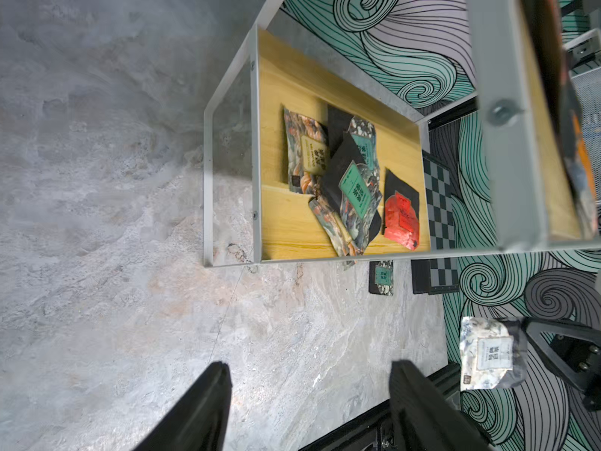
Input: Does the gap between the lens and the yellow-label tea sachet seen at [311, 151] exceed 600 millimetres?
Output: Nope.
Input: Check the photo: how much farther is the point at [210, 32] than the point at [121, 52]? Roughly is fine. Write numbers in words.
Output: Seventy-two millimetres.
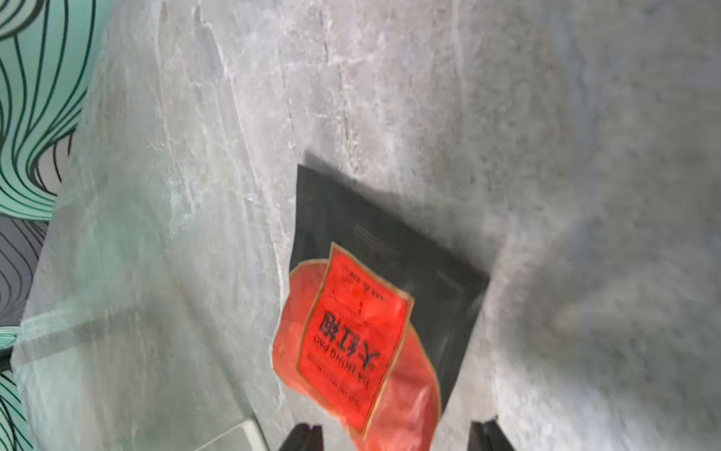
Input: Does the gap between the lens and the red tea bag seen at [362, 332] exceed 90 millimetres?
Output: Yep.
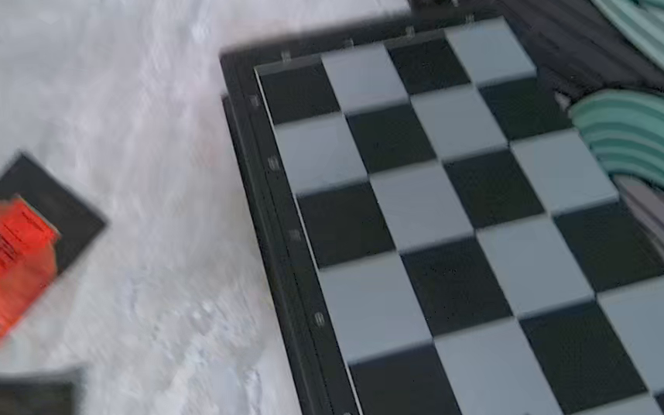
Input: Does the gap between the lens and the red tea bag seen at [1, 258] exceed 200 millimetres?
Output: Yep.
